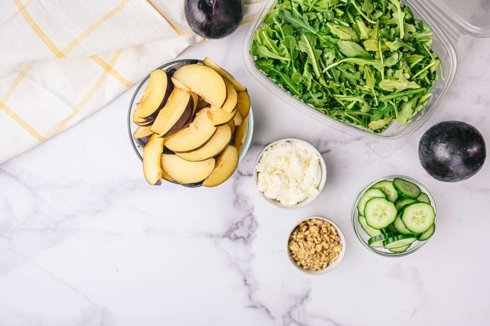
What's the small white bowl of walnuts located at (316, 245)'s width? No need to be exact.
Roughly 6 cm.

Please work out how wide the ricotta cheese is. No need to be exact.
Roughly 7 cm.

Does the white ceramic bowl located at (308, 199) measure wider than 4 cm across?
Yes.

